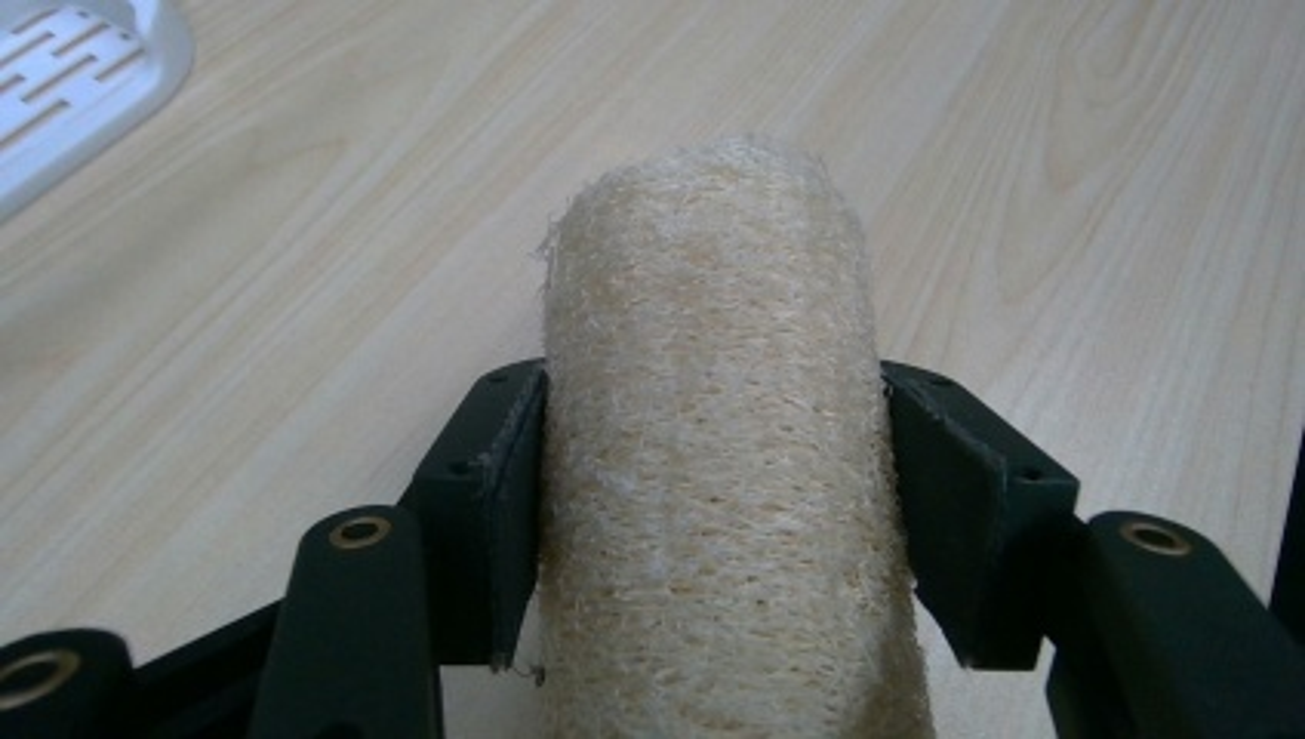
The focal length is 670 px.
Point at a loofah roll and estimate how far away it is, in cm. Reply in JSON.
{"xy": [727, 617], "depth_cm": 5.9}
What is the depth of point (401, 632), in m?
0.05
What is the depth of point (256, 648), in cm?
6.4
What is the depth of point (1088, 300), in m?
0.16
